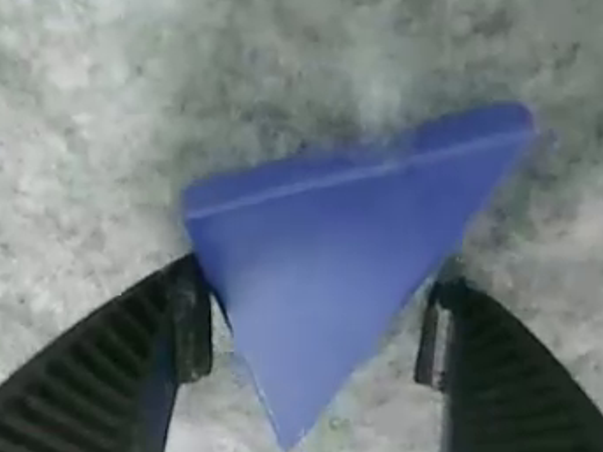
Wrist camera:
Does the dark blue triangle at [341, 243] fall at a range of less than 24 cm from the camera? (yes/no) Yes
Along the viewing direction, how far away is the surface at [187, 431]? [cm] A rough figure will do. It's about 14 cm away.
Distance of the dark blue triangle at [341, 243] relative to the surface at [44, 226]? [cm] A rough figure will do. ~4 cm
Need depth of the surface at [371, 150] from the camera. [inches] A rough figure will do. 4 in from the camera.
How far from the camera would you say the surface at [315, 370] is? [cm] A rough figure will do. The surface at [315, 370] sits about 12 cm away.
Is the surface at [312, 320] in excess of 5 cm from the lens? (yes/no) Yes
